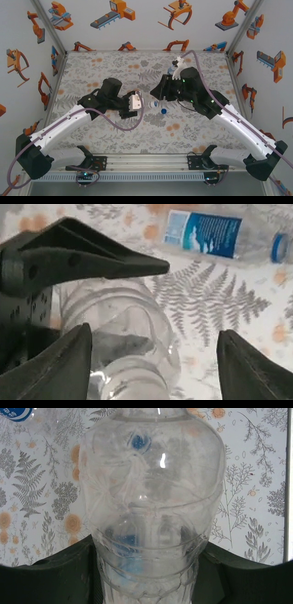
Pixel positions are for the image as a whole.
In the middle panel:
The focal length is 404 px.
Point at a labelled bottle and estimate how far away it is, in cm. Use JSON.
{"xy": [223, 234], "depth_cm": 40.0}
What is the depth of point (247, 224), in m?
0.448
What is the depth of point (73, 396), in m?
0.114
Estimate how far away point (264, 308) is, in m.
0.427
